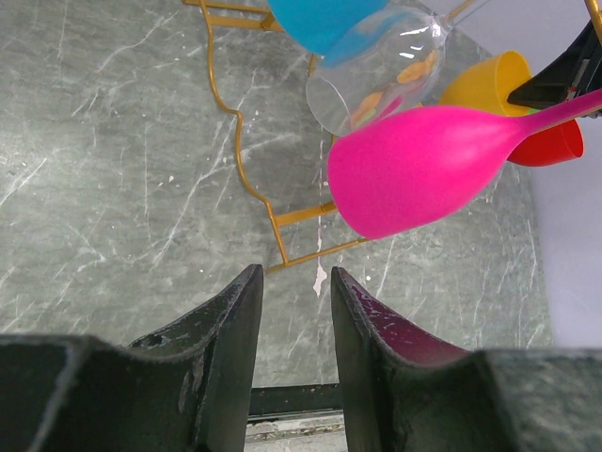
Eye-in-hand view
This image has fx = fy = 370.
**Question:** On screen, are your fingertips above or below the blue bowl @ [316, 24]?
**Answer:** below

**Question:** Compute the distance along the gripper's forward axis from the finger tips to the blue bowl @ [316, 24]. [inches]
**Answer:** about 7.2 in

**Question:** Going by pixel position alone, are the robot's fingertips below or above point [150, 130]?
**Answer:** below

